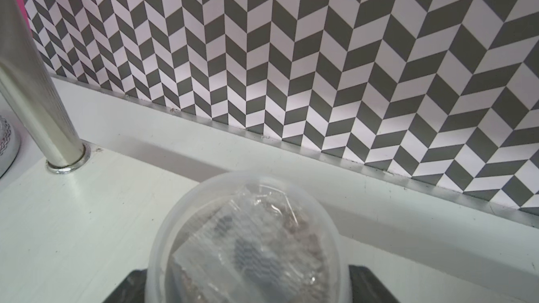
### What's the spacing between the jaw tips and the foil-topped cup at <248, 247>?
Roughly 1.3 cm.

